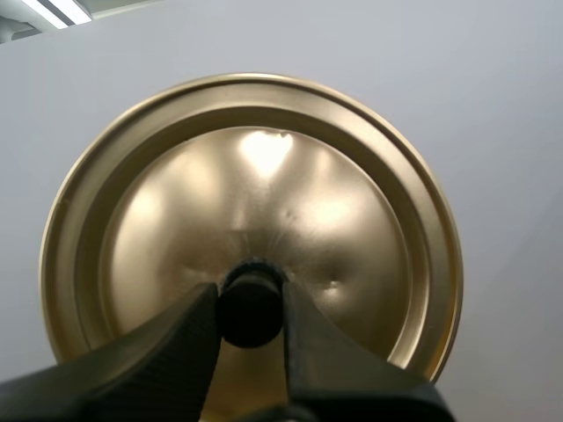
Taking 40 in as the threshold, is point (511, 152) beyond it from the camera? no
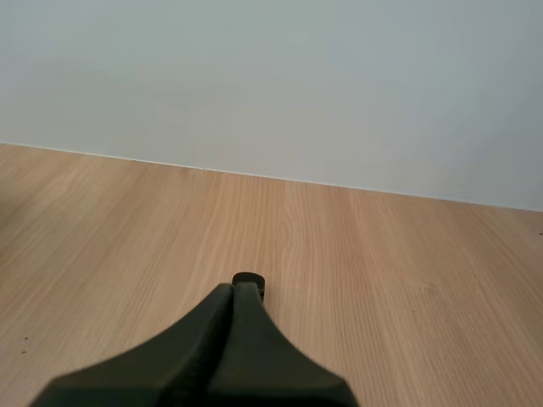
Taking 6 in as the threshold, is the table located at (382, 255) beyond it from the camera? yes
